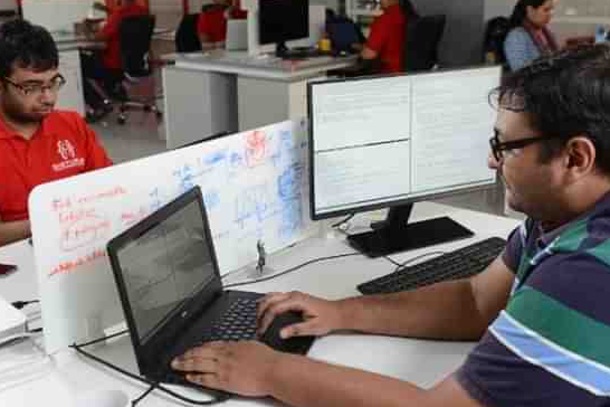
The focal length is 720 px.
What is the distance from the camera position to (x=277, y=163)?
1.70 meters

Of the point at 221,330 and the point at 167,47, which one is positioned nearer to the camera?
the point at 221,330

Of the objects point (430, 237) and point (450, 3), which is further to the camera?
point (450, 3)

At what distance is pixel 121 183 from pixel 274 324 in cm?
39

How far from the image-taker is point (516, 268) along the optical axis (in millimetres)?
1350

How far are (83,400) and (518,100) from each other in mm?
759

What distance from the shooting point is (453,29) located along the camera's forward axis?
17.4 ft

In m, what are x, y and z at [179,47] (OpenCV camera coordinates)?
(-1.08, -1.33, 6.12)

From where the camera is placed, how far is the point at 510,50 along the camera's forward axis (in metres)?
4.58

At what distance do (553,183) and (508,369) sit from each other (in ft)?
0.91

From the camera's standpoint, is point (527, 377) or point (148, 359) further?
point (148, 359)

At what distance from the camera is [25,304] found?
1.49m

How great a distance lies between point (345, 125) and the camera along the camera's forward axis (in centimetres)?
167

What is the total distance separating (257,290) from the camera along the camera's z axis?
157 centimetres

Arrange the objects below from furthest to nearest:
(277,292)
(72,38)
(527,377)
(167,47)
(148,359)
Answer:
(167,47)
(72,38)
(277,292)
(148,359)
(527,377)

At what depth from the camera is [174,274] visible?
4.30ft

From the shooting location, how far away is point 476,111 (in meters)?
1.80

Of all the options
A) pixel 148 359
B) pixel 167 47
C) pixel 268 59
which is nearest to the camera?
pixel 148 359

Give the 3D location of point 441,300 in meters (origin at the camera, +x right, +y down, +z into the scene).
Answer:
(0.27, 0.19, 1.40)

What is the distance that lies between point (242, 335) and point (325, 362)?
0.70ft

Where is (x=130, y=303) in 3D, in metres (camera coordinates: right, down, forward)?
(-0.28, 0.16, 1.17)

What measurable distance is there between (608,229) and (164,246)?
0.74 meters

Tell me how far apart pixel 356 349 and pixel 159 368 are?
0.36 metres
